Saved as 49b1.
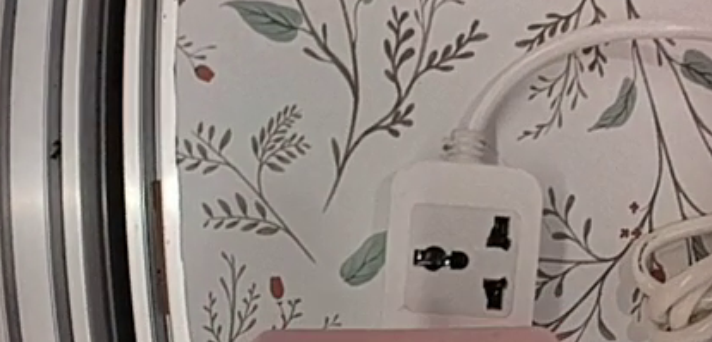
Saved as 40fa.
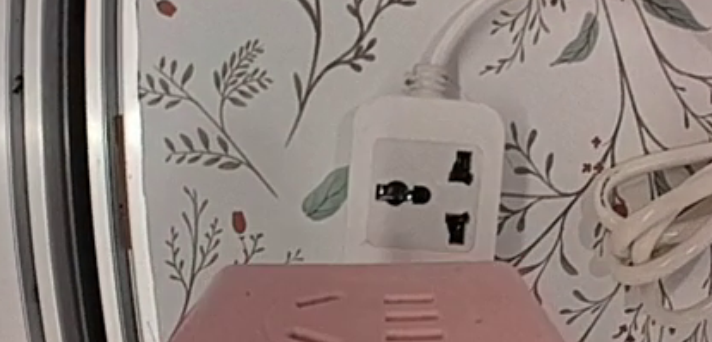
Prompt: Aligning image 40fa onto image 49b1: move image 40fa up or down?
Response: down

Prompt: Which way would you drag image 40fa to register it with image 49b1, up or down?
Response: down

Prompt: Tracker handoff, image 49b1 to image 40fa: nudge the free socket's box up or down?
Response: up

